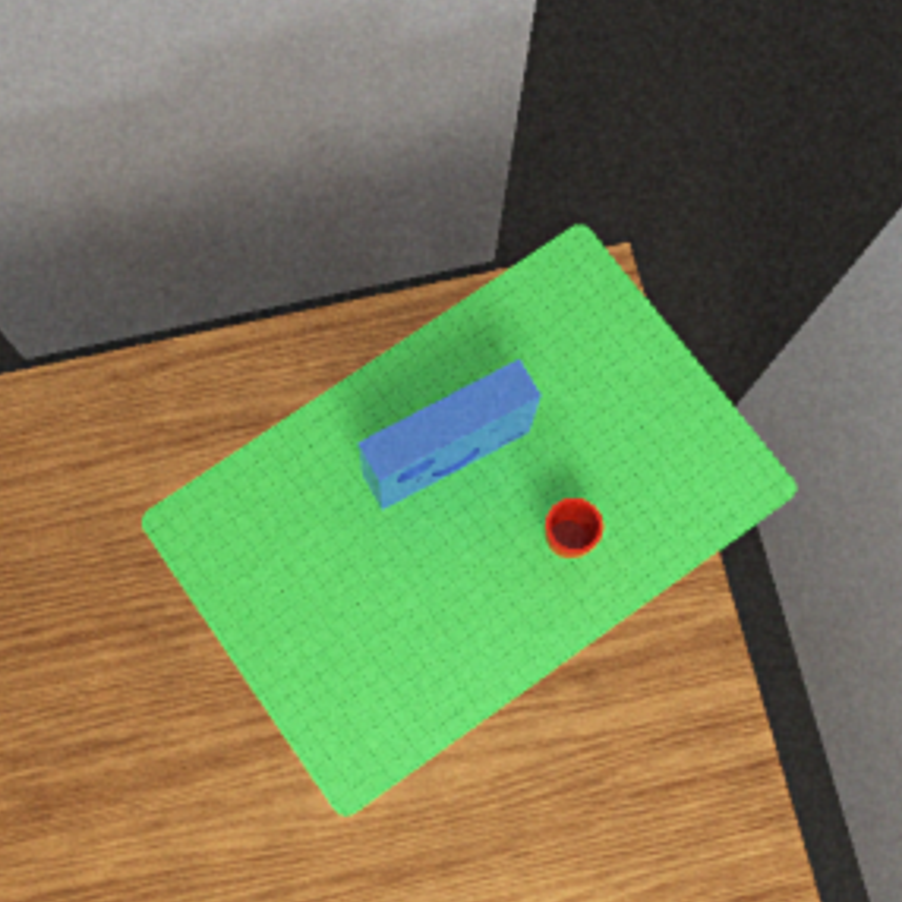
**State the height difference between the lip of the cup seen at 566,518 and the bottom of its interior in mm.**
42 mm

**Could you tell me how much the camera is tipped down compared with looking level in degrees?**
72 deg

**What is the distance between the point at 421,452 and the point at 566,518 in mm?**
159 mm

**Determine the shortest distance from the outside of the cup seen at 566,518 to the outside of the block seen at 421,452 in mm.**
75 mm

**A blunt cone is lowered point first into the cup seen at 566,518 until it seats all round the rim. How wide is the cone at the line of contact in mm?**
41 mm

